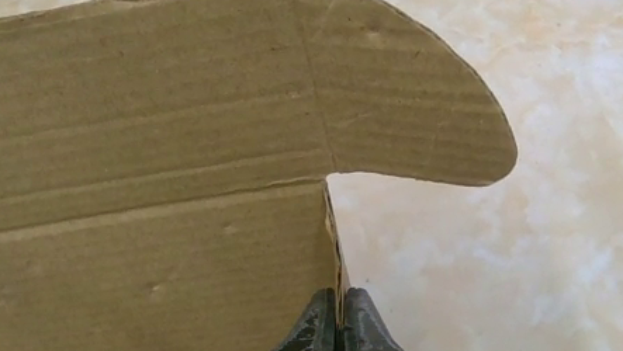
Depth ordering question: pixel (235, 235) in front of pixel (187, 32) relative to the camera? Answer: No
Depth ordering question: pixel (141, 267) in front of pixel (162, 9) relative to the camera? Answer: No
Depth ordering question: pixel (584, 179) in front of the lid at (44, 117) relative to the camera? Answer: No
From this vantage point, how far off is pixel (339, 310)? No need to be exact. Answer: 0.13 m
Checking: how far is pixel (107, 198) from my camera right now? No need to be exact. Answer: 0.14 m
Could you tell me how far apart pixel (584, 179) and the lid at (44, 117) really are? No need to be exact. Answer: 0.25 m
